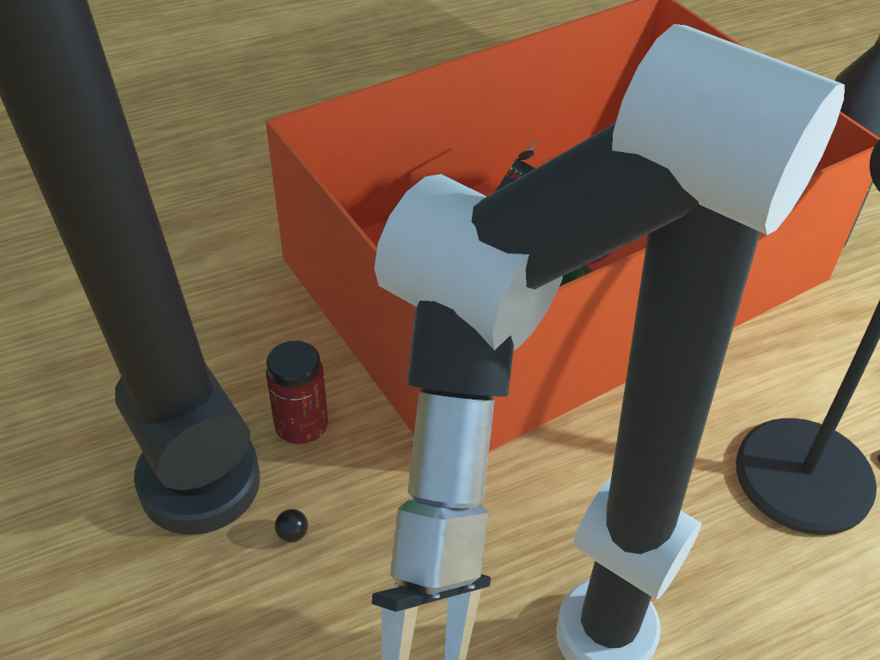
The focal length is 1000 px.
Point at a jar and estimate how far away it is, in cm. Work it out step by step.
Location: (296, 392)
Edges: (269, 396), (324, 388)
Apparent span = √((324 − 269)² + (396 − 388)²) = 56 px
Physical span ≈ 5.8 cm
Distance from the camera = focal length × physical span / apparent span = 1000 × 5.8 / 56 = 103.6 cm
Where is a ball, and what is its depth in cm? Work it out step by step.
Location: (291, 525)
Edges: (279, 537), (302, 514)
Apparent span = √((302 − 279)² + (537 − 514)²) = 33 px
Physical span ≈ 3.3 cm
Distance from the camera = focal length × physical span / apparent span = 1000 × 3.3 / 33 = 100.0 cm
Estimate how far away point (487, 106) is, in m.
1.34
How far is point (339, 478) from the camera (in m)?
1.09
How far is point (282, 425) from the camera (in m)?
1.10
